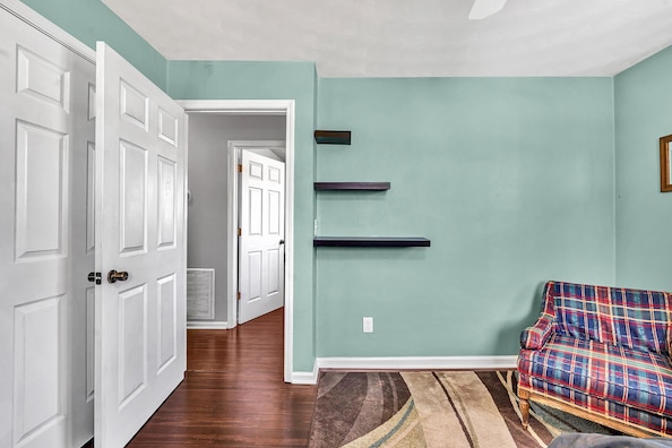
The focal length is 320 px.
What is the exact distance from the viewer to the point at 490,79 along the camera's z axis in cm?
260

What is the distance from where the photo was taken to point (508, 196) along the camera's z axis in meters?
2.61

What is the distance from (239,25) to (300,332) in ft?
6.86

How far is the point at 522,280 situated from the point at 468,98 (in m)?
1.56

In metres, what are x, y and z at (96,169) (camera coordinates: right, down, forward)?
(-1.11, -0.25, 1.51)

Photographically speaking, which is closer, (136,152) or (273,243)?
(136,152)

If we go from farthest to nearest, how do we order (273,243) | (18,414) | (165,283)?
1. (273,243)
2. (165,283)
3. (18,414)

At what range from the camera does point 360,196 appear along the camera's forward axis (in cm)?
263

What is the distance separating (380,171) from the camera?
2641 millimetres

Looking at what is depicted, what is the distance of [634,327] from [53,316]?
3239mm

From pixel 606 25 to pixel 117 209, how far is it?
2958mm

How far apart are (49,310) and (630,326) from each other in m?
3.23

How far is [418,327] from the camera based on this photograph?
103 inches

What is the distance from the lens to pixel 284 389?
90.0 inches

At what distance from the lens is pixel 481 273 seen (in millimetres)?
2615

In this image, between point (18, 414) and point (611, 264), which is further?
point (611, 264)

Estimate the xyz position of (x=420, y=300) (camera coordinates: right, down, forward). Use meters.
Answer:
(0.71, 0.64, 2.63)

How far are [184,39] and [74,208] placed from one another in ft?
4.23

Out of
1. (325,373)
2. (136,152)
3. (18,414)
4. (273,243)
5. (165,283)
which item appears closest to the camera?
(18,414)

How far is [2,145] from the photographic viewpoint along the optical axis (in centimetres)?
130

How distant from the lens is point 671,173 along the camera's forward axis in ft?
6.92

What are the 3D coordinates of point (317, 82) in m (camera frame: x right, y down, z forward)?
(-0.15, -1.15, 2.62)

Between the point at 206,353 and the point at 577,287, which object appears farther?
the point at 206,353
